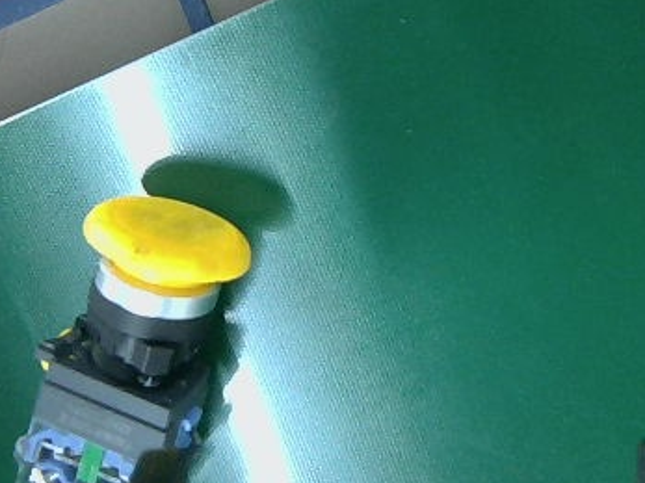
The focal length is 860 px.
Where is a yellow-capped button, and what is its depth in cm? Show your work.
Location: (164, 246)
Edges: (83, 224), (248, 268)
Size in the image = √((248 - 83)² + (268 - 224)²) = 171 px
Actual size ≈ 4.1 cm
Distance from the camera = focal length · actual size / size in the image = 860 · 4.1 / 171 = 20.6 cm
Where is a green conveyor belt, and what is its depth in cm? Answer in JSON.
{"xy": [526, 143], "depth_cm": 20.2}
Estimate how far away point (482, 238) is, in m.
0.205
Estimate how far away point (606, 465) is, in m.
0.204
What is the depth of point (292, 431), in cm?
21.8
